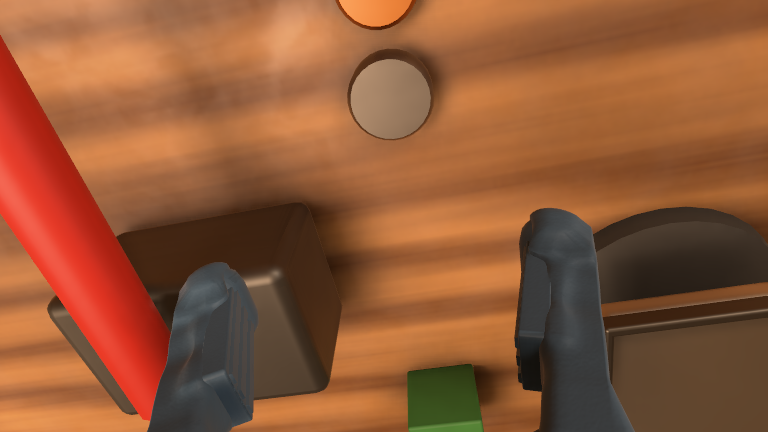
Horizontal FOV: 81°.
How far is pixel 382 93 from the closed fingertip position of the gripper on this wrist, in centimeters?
12.4

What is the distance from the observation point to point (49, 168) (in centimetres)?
15.5

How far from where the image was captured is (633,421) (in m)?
0.252

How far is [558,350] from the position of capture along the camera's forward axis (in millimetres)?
78

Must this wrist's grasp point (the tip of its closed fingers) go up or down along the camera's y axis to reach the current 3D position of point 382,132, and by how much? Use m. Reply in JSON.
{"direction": "up", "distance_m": 0.057}

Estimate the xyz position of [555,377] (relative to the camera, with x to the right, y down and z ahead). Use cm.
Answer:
(2.8, 2.7, 7.4)

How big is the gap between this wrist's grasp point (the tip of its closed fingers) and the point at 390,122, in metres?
0.123

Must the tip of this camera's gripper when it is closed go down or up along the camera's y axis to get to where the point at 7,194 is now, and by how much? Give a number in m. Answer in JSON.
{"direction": "up", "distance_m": 0.021}

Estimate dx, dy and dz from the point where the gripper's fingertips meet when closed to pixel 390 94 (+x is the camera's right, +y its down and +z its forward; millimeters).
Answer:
(4, -74, 100)

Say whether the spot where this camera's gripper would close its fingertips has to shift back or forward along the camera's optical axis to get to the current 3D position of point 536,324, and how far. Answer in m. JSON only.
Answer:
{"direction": "back", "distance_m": 0.040}

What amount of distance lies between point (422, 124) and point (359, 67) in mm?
42

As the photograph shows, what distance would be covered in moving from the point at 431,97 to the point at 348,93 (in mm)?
42

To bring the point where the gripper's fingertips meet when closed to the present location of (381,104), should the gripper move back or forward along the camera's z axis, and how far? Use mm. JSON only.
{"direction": "forward", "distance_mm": 102}

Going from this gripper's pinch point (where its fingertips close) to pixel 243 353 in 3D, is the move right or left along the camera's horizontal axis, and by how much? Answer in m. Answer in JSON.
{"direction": "left", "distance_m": 0.032}

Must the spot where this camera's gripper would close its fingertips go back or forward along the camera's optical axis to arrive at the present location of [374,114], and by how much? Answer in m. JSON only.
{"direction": "forward", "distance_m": 0.105}

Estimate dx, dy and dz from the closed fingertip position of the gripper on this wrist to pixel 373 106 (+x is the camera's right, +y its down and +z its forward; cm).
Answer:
(-0.4, -6.9, 10.3)

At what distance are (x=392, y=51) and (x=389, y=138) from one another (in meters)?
0.043

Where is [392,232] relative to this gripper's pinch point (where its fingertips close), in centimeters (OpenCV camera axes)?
(0.6, -0.4, 16.0)

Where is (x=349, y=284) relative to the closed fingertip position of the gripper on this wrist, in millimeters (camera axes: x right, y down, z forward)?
(-23, 32, 182)

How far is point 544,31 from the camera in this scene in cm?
22.1
